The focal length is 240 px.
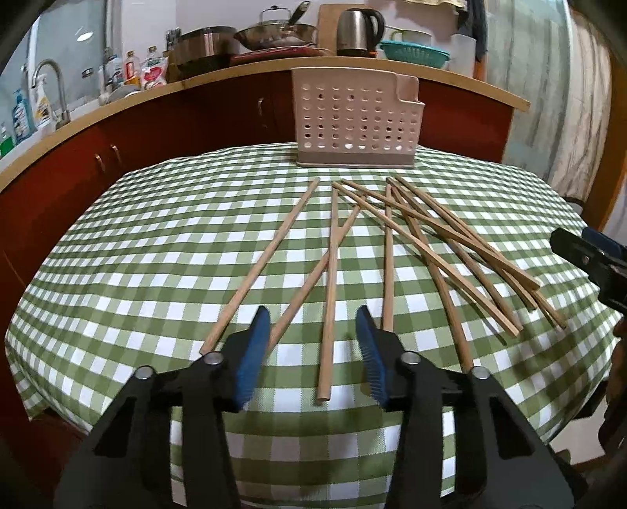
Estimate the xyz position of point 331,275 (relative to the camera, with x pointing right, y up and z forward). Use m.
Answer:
(0.013, -0.017, 0.174)

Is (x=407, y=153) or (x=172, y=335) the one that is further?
(x=407, y=153)

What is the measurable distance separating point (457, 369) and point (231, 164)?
391 millimetres

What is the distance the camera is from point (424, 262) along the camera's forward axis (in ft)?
0.615

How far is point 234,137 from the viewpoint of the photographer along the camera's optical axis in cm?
74.9

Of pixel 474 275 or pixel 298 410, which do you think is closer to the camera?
pixel 298 410

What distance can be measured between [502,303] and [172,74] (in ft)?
4.314

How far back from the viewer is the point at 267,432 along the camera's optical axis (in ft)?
0.322

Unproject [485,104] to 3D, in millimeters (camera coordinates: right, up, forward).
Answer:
(478, 411, 446)

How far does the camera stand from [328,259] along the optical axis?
0.188m

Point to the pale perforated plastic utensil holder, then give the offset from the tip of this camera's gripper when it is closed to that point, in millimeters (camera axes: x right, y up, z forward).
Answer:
(355, 121), offset (56, 209, 155)

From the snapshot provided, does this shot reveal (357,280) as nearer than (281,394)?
No

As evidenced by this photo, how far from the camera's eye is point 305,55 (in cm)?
64.7

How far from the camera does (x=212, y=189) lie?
0.291m

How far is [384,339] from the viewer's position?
90 mm

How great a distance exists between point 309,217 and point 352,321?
0.122 m

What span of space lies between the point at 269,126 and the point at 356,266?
2.232 feet

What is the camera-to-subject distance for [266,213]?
0.801 ft

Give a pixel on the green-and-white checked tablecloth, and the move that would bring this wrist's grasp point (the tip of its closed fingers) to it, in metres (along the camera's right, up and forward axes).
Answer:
[157,243], offset (-0.163, 0.044, 0.083)
